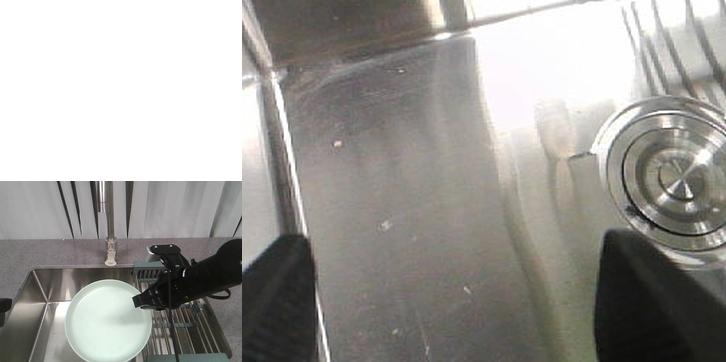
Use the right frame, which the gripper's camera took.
Work out how far the round steel drain @ column 682, row 179 is from the camera's viewpoint. (Unit: centimetres) 53.4
Need depth of pixel column 527, row 32 from the camera. (Unit: centimetres) 55.9
distance camera pixel column 713, row 344
(Unit: centimetres) 8.6
